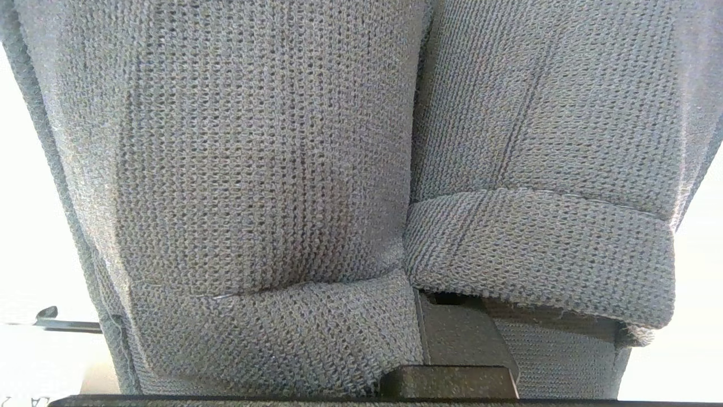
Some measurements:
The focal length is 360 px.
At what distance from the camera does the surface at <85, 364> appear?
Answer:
~386 millimetres.
